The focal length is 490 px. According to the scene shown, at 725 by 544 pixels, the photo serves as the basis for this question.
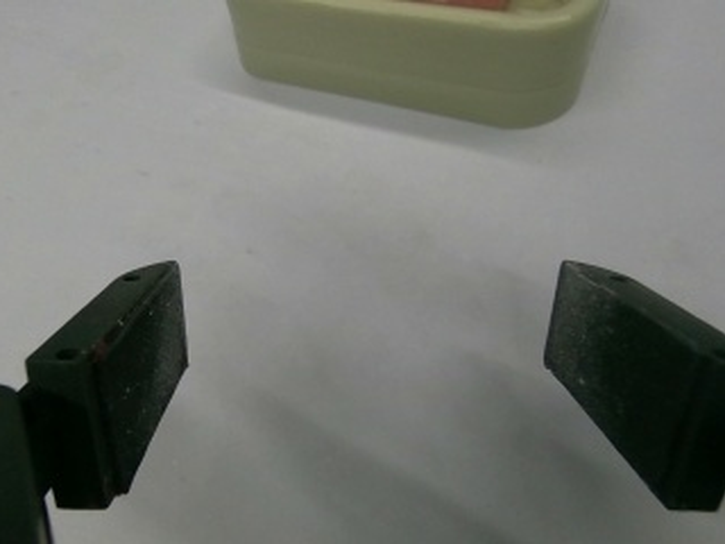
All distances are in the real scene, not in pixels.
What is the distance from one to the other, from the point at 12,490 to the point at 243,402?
0.075 metres

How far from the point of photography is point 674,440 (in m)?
0.072

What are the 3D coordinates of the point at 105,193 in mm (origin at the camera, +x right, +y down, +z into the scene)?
(-87, -26, 160)

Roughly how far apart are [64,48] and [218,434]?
191 millimetres

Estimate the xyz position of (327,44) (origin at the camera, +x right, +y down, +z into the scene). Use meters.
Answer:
(-0.011, -0.073, 0.157)

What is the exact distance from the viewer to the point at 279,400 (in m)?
0.120

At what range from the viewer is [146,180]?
16.2cm

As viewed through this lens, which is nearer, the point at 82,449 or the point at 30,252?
the point at 82,449

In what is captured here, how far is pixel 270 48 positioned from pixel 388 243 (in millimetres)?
84

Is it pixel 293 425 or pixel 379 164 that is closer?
pixel 293 425

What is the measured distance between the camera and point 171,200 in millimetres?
156

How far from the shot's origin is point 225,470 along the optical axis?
0.368 ft

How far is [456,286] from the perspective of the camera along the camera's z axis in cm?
13.1

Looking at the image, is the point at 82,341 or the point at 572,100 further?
the point at 572,100

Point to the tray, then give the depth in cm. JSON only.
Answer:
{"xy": [413, 57], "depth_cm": 14.9}

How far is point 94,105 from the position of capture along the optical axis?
18.4cm

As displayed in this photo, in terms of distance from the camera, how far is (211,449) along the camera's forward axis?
0.115m
